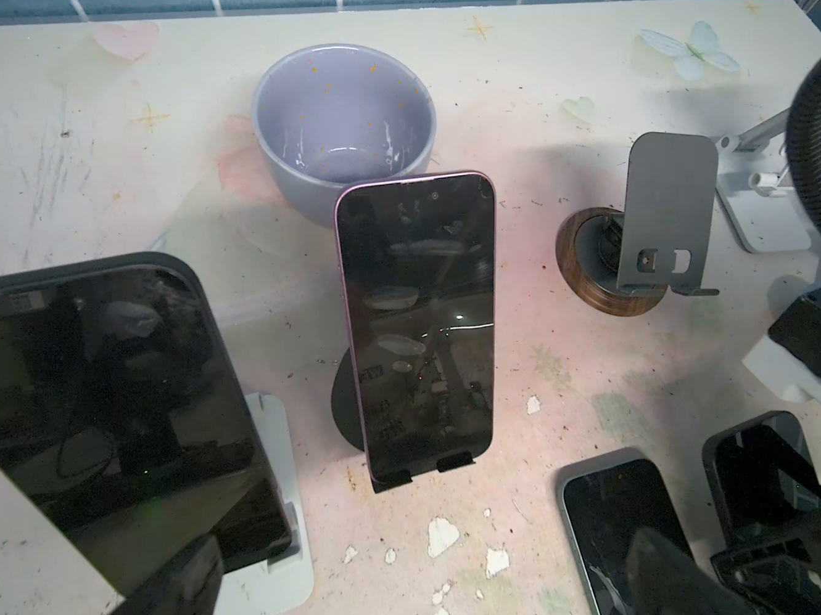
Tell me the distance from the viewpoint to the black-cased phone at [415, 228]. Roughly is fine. That's 7 inches.
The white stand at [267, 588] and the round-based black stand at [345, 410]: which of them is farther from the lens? The round-based black stand, I'd say.
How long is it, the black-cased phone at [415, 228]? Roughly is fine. Estimated 6 inches.
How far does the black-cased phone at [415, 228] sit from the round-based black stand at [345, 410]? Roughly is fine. Around 6 inches.
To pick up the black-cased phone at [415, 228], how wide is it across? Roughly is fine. Maybe 3 inches.
